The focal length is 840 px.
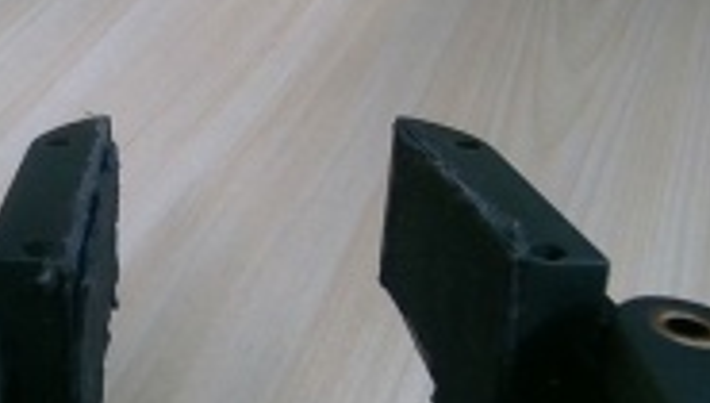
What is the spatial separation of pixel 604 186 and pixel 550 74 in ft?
0.136

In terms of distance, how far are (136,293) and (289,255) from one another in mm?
38

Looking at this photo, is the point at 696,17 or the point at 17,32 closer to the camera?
the point at 17,32

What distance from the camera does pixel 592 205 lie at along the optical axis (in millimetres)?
243

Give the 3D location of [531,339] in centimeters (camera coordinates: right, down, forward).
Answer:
(1.5, 1.2, 8.2)

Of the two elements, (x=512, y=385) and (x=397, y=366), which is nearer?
(x=512, y=385)

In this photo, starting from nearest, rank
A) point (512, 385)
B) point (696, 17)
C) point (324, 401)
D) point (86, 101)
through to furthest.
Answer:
point (512, 385), point (324, 401), point (86, 101), point (696, 17)

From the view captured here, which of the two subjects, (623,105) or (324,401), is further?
(623,105)

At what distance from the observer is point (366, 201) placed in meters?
0.215

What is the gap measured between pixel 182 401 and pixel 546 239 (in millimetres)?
105

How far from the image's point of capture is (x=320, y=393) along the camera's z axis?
0.591ft

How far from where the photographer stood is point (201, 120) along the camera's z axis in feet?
0.688

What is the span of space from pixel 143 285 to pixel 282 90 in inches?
2.89

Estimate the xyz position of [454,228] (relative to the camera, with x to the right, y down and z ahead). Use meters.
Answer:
(0.010, 0.003, 0.092)

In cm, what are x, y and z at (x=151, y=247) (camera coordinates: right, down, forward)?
(-4.6, 1.1, 18.4)

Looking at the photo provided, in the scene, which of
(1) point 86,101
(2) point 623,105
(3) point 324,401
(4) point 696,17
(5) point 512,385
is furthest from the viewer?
(4) point 696,17

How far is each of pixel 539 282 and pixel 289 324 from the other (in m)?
0.113

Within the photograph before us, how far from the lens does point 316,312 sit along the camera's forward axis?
19.1 centimetres

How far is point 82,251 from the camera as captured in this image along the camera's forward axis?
0.078 metres

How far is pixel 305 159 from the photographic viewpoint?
0.706 ft

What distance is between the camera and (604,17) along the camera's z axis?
0.300 metres

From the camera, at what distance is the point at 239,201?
20.0 cm
